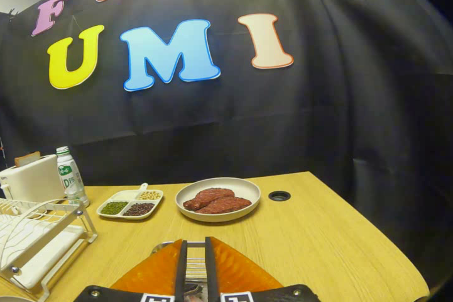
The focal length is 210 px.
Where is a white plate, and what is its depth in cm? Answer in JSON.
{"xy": [247, 190], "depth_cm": 49.3}
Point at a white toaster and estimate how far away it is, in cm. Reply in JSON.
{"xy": [30, 181], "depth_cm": 42.2}
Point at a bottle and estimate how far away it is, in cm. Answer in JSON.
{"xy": [66, 164], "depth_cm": 46.5}
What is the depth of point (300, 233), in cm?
30.5
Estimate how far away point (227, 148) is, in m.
0.72
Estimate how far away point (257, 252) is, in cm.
28.0
